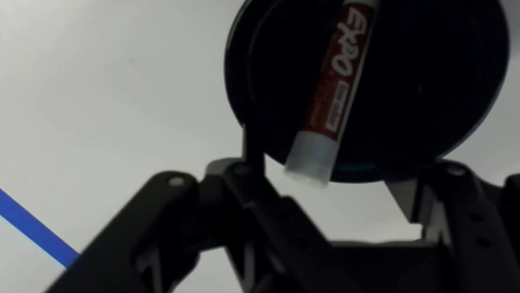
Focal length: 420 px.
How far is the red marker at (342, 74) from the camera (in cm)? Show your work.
Actual size ≈ 1.6 cm
Edge pixels: (321, 68), (359, 79)
Apparent size = √((359 - 321)² + (79 - 68)²) = 40 px
Depth = focal length × actual size / apparent size = 420 × 1.6 / 40 = 16.8 cm
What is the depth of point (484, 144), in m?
0.278
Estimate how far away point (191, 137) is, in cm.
29.3
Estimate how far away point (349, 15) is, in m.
0.185
